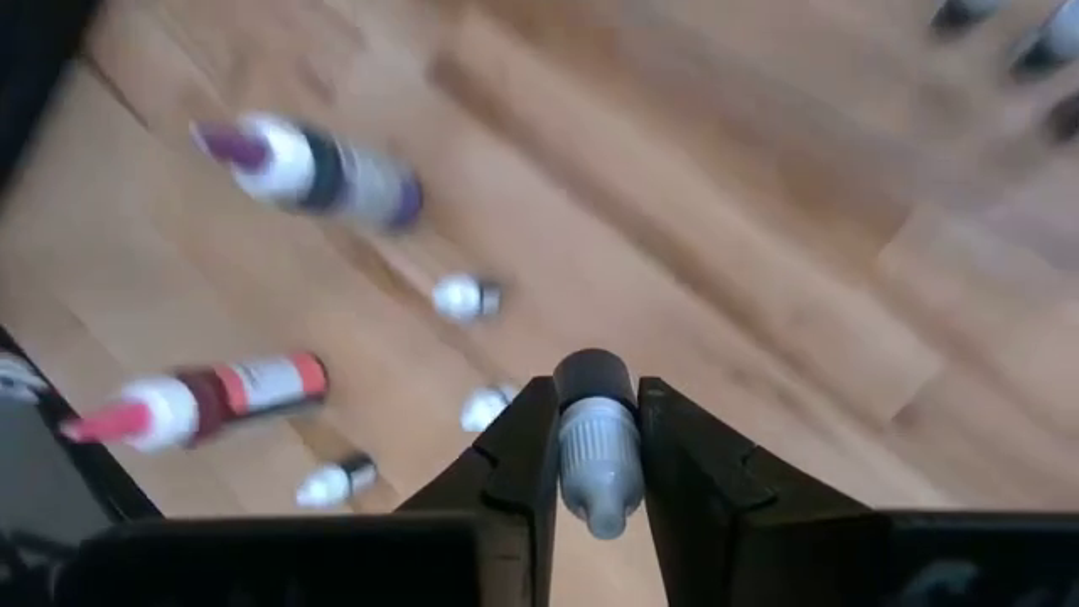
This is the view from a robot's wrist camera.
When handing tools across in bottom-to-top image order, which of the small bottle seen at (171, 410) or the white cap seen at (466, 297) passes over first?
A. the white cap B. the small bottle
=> B
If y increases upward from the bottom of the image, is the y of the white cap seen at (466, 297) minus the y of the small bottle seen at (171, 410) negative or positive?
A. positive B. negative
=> A
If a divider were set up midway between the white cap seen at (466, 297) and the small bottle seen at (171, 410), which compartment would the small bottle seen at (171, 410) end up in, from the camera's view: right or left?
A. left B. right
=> A
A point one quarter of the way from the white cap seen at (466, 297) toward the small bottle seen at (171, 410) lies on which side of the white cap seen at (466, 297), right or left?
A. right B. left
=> B
